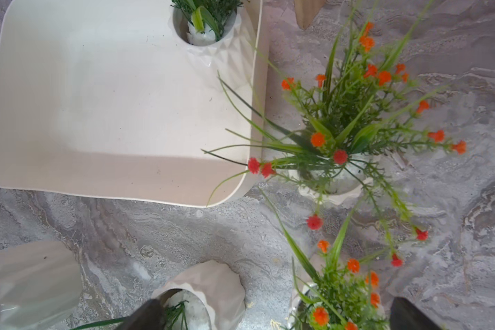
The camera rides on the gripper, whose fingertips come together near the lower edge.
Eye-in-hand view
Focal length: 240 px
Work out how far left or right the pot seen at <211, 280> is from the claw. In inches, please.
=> It comes to 2.7 in to the left.
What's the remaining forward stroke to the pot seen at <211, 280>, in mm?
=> I'd say 118 mm.
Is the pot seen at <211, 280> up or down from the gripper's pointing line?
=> Move down.
